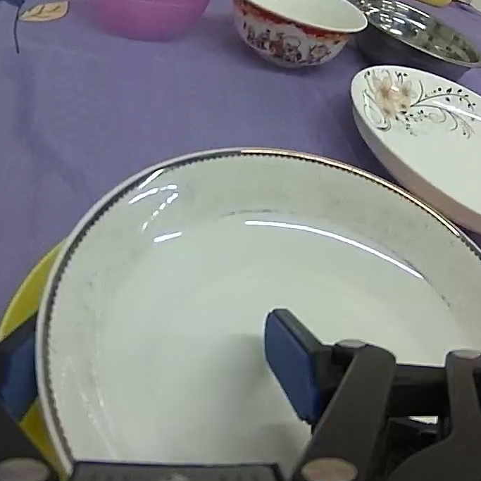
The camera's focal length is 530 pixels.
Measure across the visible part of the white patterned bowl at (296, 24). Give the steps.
True size ≈ 8.5 cm
Edges: (233, 1), (346, 43)
Size in the image = √((346 − 233)² + (43 − 1)²) = 121 px
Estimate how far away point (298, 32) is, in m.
0.34
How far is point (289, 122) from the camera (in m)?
0.32
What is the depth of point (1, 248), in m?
0.20
